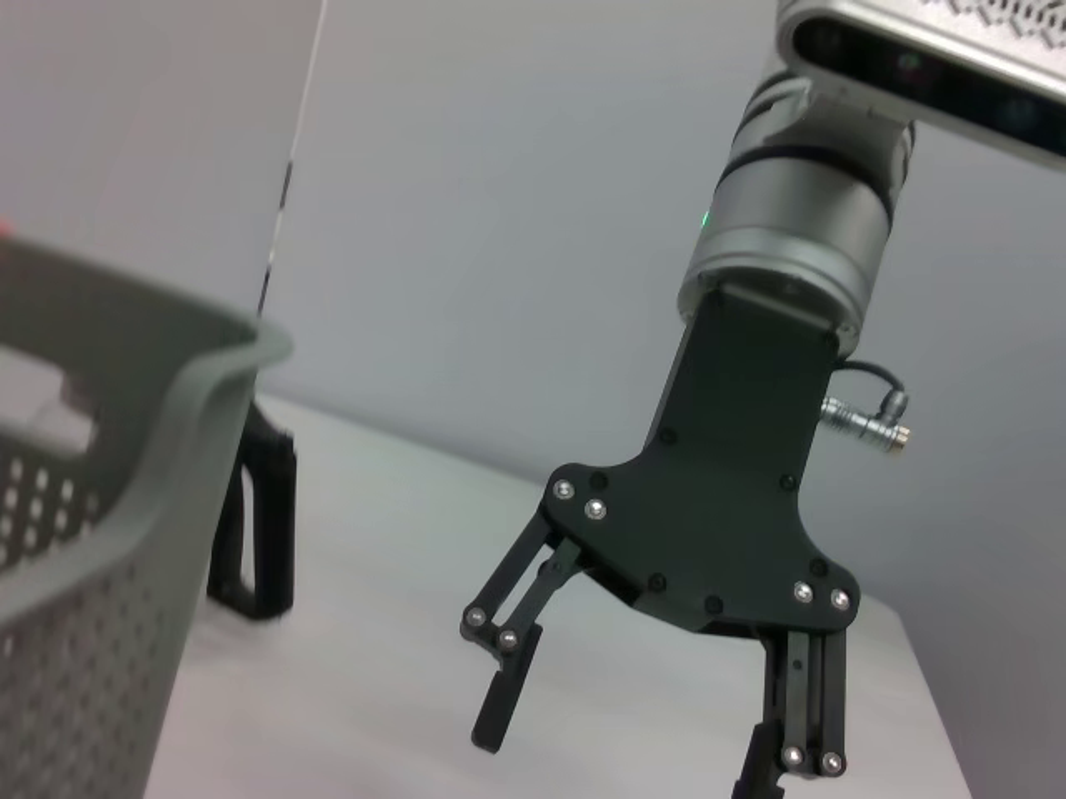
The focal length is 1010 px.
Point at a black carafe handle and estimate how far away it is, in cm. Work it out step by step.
Position in the image: (257, 516)
Endpoints: (246, 617), (273, 426)
Size in the image = √((273 − 246)² + (617 − 426)²) = 193 px
Real size ≈ 9.3 cm
Distance from the camera = focal length × real size / size in the image = 1010 × 9.3 / 193 = 48.7 cm
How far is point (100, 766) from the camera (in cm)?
25.8
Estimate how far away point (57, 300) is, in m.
0.314
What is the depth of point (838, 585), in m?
0.277
